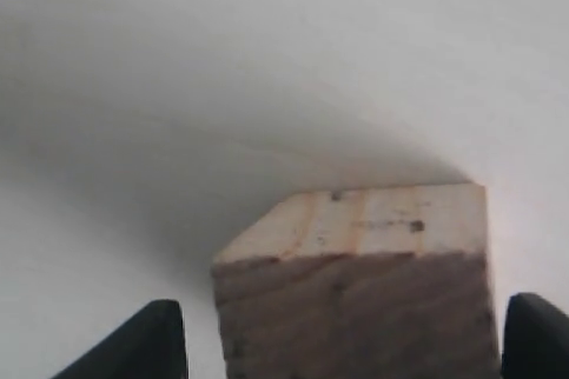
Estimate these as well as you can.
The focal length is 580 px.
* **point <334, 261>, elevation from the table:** 51 mm.
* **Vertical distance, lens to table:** 143 mm.
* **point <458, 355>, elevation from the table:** 52 mm.
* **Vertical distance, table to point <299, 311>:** 52 mm.
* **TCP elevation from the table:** 35 mm.
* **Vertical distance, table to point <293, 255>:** 50 mm.
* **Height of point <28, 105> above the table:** 0 mm.
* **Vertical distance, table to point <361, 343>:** 52 mm.
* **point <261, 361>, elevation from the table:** 52 mm.
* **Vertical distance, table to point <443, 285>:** 51 mm.
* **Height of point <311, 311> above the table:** 52 mm.
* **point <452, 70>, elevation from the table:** 0 mm.
